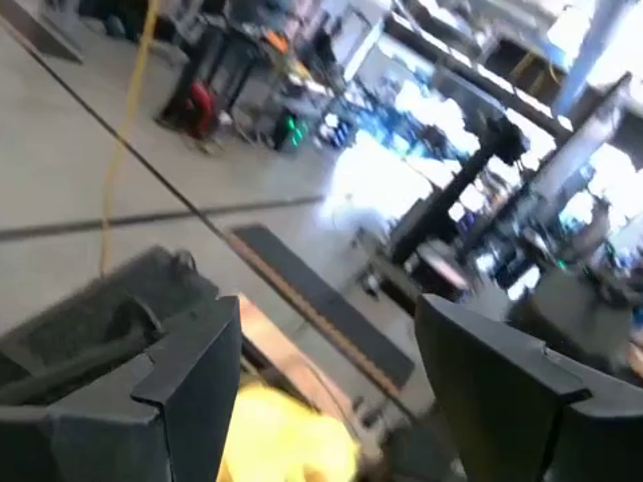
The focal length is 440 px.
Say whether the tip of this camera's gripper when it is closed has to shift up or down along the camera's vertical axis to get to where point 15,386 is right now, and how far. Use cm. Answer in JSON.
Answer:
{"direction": "down", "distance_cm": 13.8}

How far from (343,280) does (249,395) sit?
9.550 feet

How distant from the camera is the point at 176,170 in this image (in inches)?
133.28

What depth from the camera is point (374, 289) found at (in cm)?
110.4

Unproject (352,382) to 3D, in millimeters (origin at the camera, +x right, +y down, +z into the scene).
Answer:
(166, 766, 2363)

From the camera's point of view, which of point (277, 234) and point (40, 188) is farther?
point (277, 234)

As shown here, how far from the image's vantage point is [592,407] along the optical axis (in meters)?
0.058

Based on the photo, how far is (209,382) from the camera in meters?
0.080

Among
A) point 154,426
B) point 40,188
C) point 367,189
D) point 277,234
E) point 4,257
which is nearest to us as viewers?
point 154,426

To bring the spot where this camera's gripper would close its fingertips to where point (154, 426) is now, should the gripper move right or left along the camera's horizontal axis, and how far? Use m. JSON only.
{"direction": "left", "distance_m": 0.024}

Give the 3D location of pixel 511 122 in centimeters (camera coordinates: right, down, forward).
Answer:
(39.3, -24.7, 93.8)

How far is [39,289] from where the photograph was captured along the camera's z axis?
5.453 ft

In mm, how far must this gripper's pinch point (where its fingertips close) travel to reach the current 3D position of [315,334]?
2505

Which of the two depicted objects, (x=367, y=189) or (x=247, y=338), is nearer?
(x=247, y=338)

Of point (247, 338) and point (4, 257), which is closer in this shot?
point (247, 338)

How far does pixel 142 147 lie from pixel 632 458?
12.116 feet

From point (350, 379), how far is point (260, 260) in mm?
998

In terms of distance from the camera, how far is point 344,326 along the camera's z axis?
2818mm

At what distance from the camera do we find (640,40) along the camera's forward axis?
4.184 metres

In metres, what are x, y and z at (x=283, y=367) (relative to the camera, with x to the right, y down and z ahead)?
(-0.067, 0.218, 0.741)

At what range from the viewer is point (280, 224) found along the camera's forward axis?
3600 mm

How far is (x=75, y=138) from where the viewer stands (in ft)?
9.452

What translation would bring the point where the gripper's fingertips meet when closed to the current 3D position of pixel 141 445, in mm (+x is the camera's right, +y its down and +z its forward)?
(-24, 6, -57)

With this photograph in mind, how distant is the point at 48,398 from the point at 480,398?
1.776 ft

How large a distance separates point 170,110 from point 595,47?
4046mm

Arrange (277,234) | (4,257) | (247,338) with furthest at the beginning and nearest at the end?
(277,234)
(4,257)
(247,338)

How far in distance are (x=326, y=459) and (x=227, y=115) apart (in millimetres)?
4506
